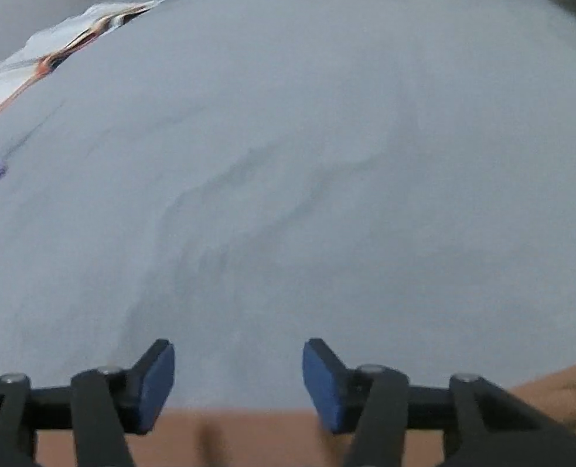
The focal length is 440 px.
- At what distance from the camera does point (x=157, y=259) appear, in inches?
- 11.2 in
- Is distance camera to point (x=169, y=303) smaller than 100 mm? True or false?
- false
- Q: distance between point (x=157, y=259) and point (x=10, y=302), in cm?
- 12.2 cm
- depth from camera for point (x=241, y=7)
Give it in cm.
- 77.5 cm
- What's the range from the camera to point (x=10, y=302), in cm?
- 27.4 cm
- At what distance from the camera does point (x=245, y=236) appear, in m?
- 0.289 m
